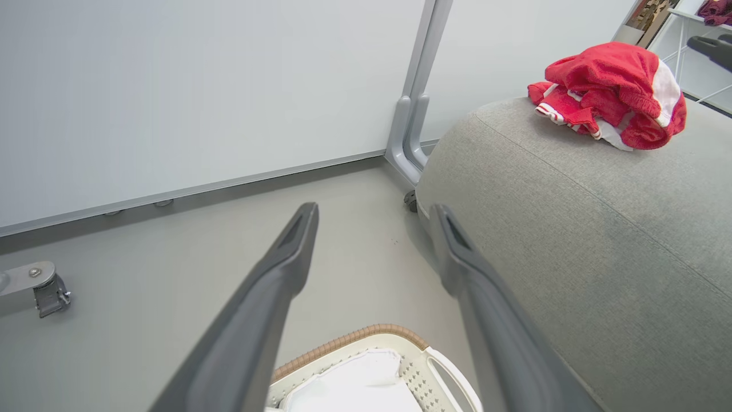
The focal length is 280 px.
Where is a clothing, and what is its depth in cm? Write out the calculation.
Pixel: (612, 86)
Endpoints: (594, 137), (631, 44)
Span in the image = √((631 - 594)² + (137 - 44)²) = 100 px
True span ≈ 13.2 cm
Depth = focal length · true span / span in the image = 280 · 13.2 / 100 = 37.0 cm
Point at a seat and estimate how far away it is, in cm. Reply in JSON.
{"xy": [572, 229], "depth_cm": 37.5}
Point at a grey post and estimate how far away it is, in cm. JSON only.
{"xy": [415, 114], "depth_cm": 80.1}
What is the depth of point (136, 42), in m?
0.412
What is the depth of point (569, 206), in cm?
38.0
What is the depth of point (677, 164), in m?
0.394
